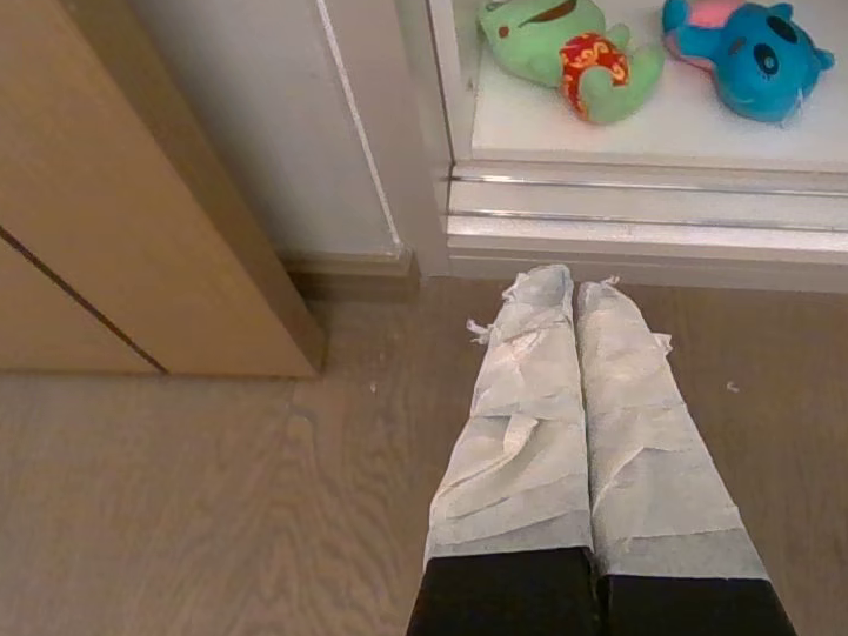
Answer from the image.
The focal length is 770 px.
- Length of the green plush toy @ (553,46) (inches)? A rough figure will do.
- Approximately 7 in
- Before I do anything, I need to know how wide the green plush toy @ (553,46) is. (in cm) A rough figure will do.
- Approximately 10 cm
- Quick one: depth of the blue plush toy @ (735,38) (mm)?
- Approximately 731 mm
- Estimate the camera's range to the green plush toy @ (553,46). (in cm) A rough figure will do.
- Approximately 75 cm
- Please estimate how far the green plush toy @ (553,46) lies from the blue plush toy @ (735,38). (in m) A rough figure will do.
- Approximately 0.17 m
